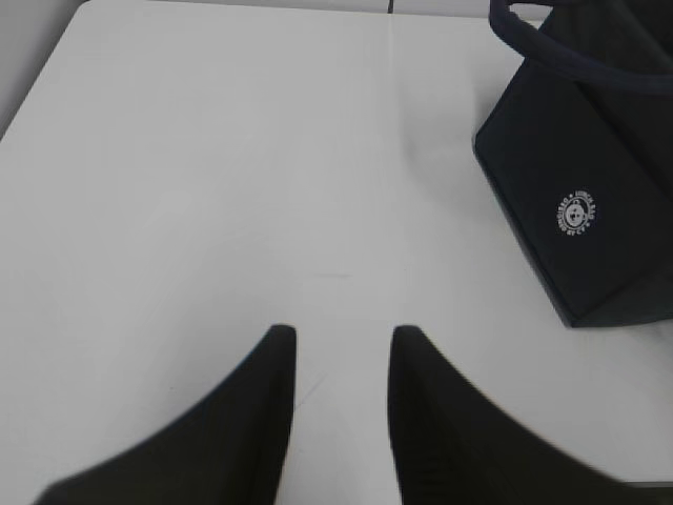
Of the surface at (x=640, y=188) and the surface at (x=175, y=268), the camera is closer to the surface at (x=640, y=188).
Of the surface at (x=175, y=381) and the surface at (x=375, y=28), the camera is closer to the surface at (x=175, y=381).
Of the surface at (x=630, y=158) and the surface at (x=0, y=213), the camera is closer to the surface at (x=630, y=158).
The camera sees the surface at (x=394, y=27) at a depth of 676 millimeters.
